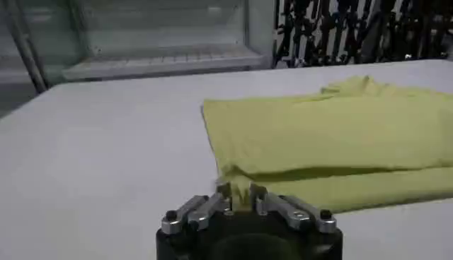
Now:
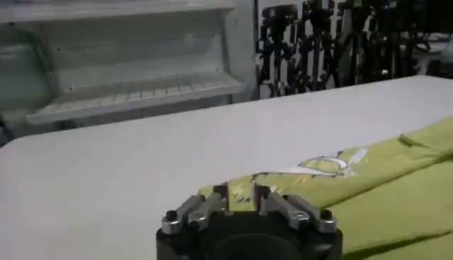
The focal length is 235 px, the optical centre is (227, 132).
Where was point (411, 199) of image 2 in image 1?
[374, 149]
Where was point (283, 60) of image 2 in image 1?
[303, 36]
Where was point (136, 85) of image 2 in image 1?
[159, 51]
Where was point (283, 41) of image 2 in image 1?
[305, 17]
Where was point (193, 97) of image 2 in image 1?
[211, 66]
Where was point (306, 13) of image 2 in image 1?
out of view
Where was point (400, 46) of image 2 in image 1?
[432, 31]
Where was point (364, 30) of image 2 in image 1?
[393, 10]
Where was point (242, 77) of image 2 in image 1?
[261, 50]
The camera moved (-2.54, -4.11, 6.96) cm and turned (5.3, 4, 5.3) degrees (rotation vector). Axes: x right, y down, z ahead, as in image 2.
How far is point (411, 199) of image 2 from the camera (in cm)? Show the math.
Match in image 1: (374, 149)
Lens distortion: small
Without the rotation = (374, 149) rotated by (-5.3, -4, -5.3) degrees = (355, 157)
Parallax in x = 355 - 411 = -56 px
Pixels from centre = 355 - 227 = 128 px
Depth = (focal length × move right - pixels from centre × move ahead) / parallax = (235 × (-2.54) - 128 × 6.96) / (-56) = (-596.9 - 890.88) / (-56) = -1487.78 / (-56) = 26.6 cm
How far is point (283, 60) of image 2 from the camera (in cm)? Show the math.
Match in image 1: (303, 36)
Lens distortion: small
Without the rotation = (303, 36) rotated by (-5.3, -4, -5.3) degrees = (275, 57)
Parallax in x = 275 - 283 = -8 px, too small to triangulate
Depth by eye ≈ 118.5 cm
